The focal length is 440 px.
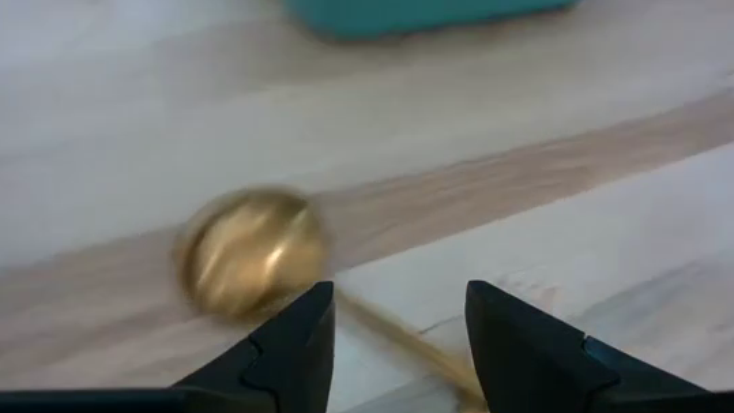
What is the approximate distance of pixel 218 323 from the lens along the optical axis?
0.143 meters

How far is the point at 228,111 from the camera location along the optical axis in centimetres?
18.6

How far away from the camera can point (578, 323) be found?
0.164m

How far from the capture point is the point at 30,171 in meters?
0.159

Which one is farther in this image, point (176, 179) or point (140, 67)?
point (140, 67)

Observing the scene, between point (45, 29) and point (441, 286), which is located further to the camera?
point (45, 29)

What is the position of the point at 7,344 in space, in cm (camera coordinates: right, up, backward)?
(-11.0, -4.2, -13.0)

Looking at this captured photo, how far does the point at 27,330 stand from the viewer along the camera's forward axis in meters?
0.133

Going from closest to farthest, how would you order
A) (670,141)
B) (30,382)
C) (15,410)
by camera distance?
(15,410), (30,382), (670,141)

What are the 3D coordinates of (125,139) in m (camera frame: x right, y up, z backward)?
(-0.094, 0.026, -0.172)

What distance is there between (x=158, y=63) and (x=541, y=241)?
0.588ft

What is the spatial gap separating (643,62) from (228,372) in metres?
0.272

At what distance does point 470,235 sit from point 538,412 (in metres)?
0.107

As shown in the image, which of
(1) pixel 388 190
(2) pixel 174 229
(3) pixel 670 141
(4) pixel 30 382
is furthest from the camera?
(3) pixel 670 141

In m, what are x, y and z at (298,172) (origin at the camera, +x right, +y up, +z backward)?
(-0.027, 0.013, -0.177)

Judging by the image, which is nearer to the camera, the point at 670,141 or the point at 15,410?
the point at 15,410

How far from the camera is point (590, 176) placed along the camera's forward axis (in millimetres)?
200

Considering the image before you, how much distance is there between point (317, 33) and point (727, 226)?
20.9 centimetres

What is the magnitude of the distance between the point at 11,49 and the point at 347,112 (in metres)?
0.143

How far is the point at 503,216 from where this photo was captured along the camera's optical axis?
0.182 metres

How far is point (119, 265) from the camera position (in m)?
0.148

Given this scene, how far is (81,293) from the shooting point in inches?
5.55

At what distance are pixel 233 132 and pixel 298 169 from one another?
32mm
